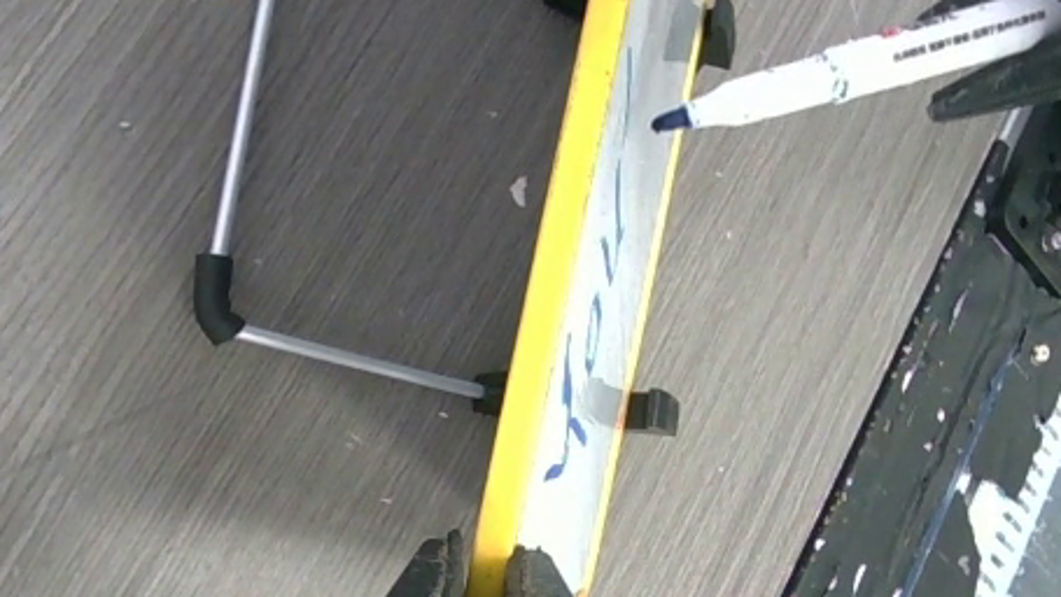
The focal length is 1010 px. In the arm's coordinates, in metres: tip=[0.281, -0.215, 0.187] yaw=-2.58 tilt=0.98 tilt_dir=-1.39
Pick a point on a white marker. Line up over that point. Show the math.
White marker: at (985, 33)
Going straight down, the gripper lands at: (206, 507)
Offset right in the picture ≈ 0.097 m
Offset up in the picture ≈ 0.092 m
Picture right, in the arm's axes = (cos(yaw), sin(yaw)) = (cos(-2.58), sin(-2.58)) = (-0.846, -0.533)
Picture up, in the arm's axes = (-sin(yaw), cos(yaw)) = (0.533, -0.846)
Move = offset right · picture right + offset up · picture up = 0.097 · (-0.846, -0.533) + 0.092 · (0.533, -0.846) = (-0.033, -0.130) m
New position = tip + move = (0.281, -0.215) + (-0.033, -0.130) = (0.248, -0.345) m
Distance to move = √((-0.033)² + (-0.130)²) = 0.134 m
Already lined up (within 0.02 m)? 0.134 ≥ 0.02, so no
